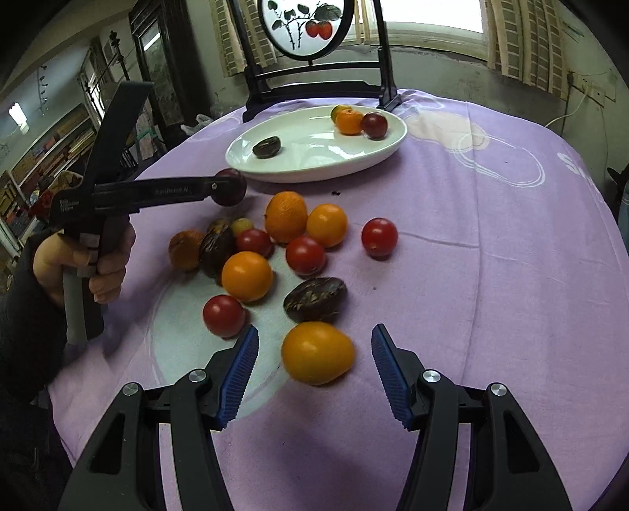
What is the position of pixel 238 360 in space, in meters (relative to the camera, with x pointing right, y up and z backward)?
(-0.031, -0.037, -0.088)

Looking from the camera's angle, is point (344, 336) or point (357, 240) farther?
point (357, 240)

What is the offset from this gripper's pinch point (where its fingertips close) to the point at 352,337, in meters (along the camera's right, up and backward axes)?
(0.023, -0.008, -0.023)

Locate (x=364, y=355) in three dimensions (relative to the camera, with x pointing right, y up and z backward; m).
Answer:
(0.031, -0.055, -0.143)

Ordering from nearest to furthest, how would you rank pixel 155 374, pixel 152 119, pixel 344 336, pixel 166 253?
pixel 344 336 < pixel 155 374 < pixel 166 253 < pixel 152 119

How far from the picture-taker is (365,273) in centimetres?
18.2

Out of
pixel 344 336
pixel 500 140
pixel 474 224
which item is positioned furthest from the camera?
pixel 500 140

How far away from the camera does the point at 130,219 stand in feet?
1.061

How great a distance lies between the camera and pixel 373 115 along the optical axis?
11.17 inches

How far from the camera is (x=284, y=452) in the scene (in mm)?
112

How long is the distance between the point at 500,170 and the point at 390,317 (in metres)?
0.254

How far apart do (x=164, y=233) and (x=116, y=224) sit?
139 millimetres

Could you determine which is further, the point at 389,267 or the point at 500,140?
the point at 500,140

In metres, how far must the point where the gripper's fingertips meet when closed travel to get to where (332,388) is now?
0.038

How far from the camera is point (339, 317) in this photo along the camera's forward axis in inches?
6.42

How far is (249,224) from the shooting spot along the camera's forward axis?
0.712 feet

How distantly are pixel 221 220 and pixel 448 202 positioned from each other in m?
0.229

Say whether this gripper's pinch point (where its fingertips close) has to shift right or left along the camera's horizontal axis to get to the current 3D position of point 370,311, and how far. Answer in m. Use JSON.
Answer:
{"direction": "right", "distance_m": 0.036}

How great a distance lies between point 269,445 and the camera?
0.378ft

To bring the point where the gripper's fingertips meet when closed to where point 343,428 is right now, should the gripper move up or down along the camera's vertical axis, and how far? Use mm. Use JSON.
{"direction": "down", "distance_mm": 55}

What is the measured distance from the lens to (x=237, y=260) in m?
0.169

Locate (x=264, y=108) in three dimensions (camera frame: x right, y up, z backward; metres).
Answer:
(-0.136, 0.426, -0.536)

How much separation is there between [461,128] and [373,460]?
44.3 cm

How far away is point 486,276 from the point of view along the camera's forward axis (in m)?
0.156

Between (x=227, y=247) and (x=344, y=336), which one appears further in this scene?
(x=227, y=247)

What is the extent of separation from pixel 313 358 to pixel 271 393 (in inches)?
1.80

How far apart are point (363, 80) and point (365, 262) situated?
3.570 ft
